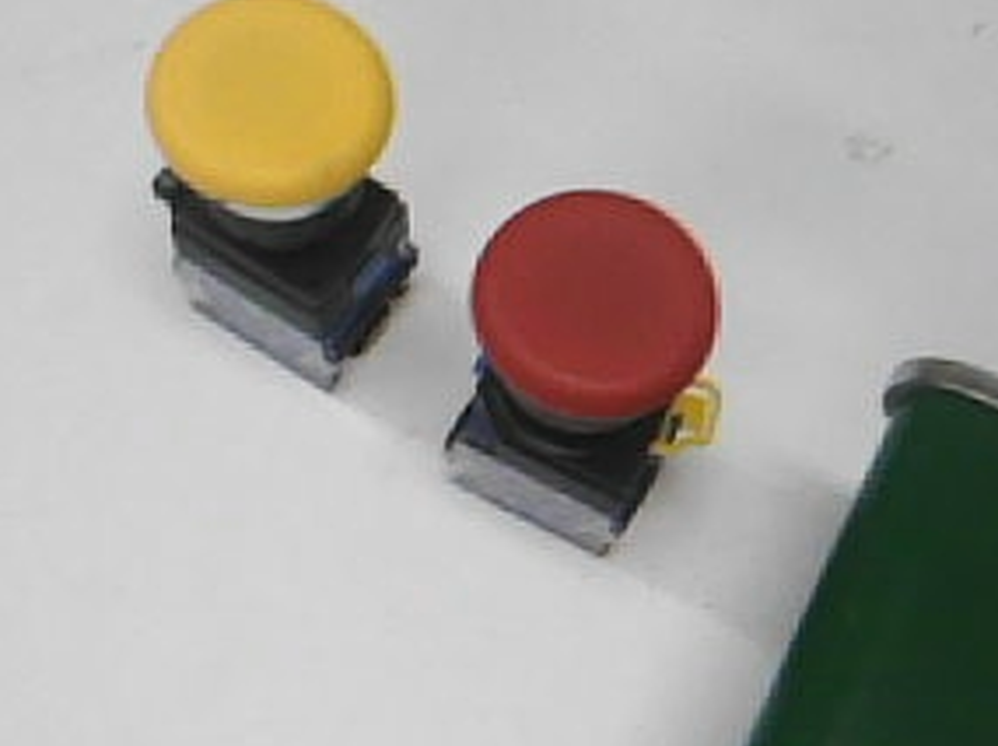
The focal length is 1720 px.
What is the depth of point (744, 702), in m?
0.32
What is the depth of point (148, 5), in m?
0.36
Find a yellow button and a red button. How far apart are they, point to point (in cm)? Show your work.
Yellow button: at (267, 92), depth: about 27.0 cm
Red button: at (593, 288), depth: about 26.5 cm
Difference in the image plane: about 6.0 cm
Depth difference = 27.0 - 26.5 = 0.5 cm
Total distance = sqrt(difference in the image plane^2 + depth difference^2) = sqrt(6.0^2 + 0.5^2) = 6.0 cm
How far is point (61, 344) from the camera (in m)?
0.33
